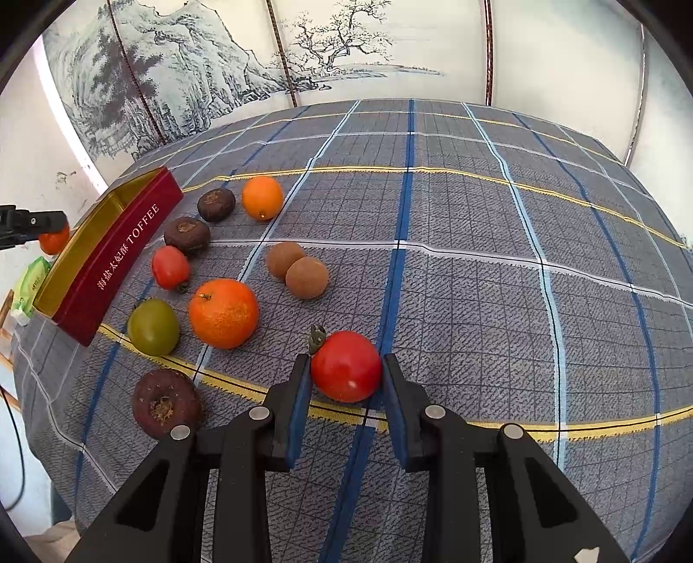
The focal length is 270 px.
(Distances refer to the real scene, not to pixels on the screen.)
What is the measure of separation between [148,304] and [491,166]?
32.8 cm

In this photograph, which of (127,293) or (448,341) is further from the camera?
(127,293)

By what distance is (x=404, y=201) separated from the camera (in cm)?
20.3

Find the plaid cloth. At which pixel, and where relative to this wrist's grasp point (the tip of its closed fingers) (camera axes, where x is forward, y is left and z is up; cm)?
(477,260), offset (2.9, -8.5, 5.9)

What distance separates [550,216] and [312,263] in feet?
0.68

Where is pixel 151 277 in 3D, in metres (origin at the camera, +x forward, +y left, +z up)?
(0.200, 0.180, 0.016)

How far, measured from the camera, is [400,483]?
9.4cm

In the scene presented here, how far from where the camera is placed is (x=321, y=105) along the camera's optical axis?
441 mm

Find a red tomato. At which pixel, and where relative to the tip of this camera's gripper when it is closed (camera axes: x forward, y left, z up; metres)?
[345,366], offset (-0.026, 0.001, 0.008)

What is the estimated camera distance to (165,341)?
0.450 ft

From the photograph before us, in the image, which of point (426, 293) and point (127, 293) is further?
point (127, 293)

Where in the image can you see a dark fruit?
(166, 403)

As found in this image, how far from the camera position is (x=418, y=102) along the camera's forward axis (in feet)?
1.27

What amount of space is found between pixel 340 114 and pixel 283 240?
32.2 centimetres

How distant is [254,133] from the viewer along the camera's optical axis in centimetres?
39.5

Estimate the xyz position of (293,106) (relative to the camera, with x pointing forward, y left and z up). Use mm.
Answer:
(574, 136, 504)

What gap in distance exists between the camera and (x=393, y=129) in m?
0.31

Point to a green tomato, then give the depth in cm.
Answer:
[153, 327], 13.2 cm

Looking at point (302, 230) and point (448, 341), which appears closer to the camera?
point (448, 341)

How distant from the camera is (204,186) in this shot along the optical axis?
288mm

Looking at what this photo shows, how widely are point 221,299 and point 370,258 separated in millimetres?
94
